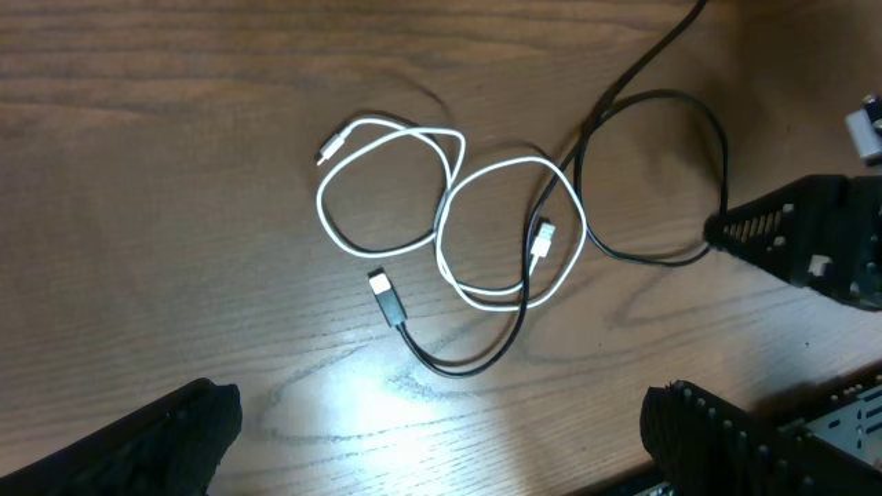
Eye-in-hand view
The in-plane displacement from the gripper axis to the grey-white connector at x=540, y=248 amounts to 75 millimetres to the right and 81 millimetres down.
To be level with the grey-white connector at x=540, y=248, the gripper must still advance 242 millimetres.
